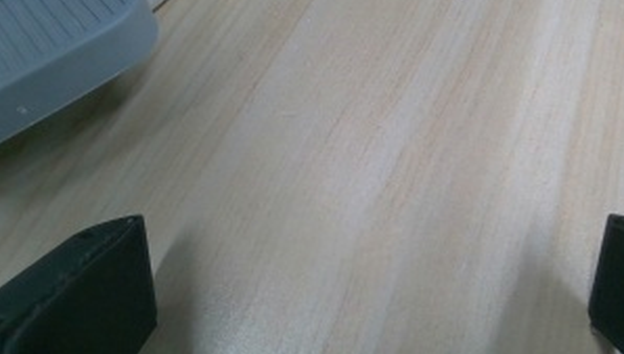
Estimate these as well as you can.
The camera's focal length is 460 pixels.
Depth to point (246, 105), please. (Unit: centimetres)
12.4 centimetres
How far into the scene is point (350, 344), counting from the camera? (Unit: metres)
0.092 metres
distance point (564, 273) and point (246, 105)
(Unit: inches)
3.5 inches
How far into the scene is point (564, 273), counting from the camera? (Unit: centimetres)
9.9 centimetres
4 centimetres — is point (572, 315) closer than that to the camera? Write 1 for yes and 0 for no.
0
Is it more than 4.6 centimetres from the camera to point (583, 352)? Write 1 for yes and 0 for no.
1
